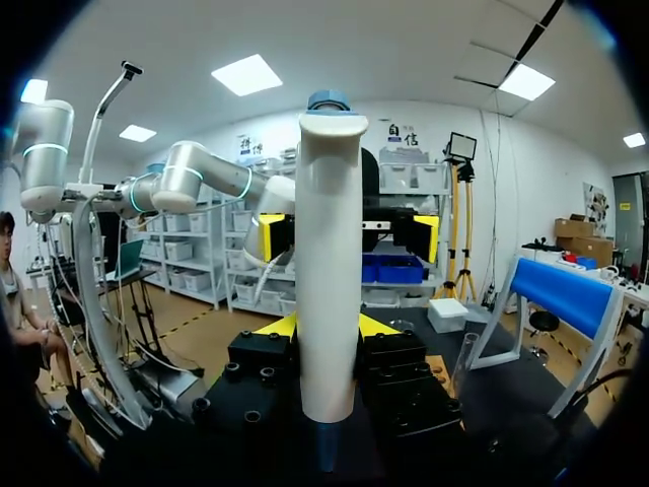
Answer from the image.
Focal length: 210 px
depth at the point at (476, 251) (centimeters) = 213
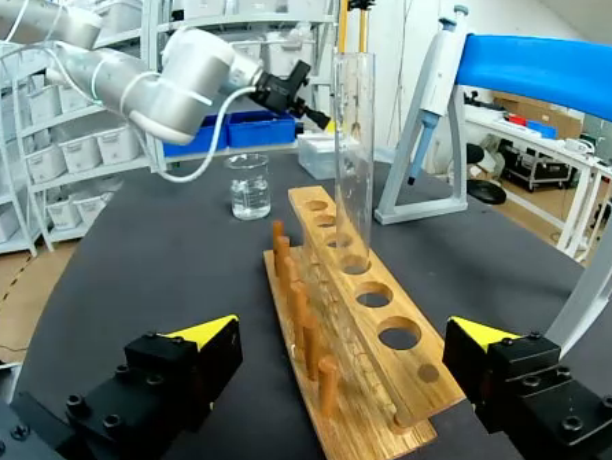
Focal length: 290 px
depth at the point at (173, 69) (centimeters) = 35
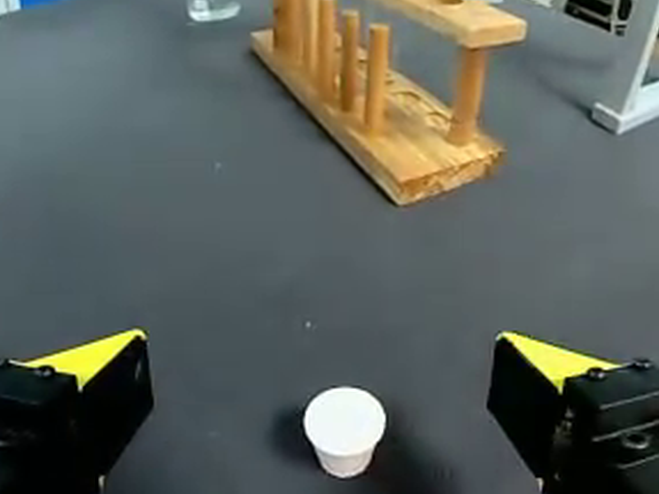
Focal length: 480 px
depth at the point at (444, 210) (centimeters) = 23
